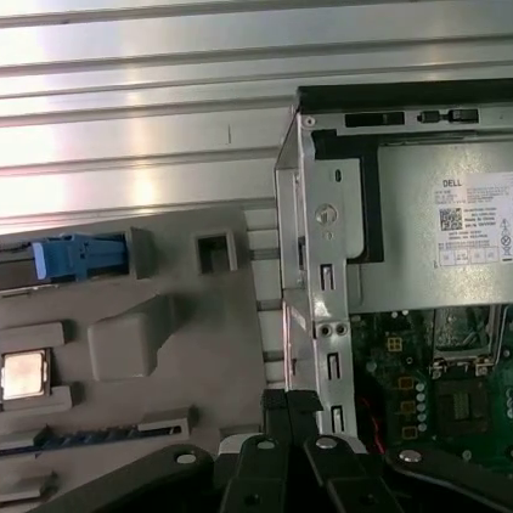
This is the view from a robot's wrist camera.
- Give your best guess for how wide the small chip near (24,370) is.
(1) 0.102 m (2) 0.049 m (3) 0.071 m (4) 0.034 m
- 4
- What depth would a depth sensor at the camera report for the small chip near (24,370)?
(1) 0.771 m (2) 0.355 m
- 2
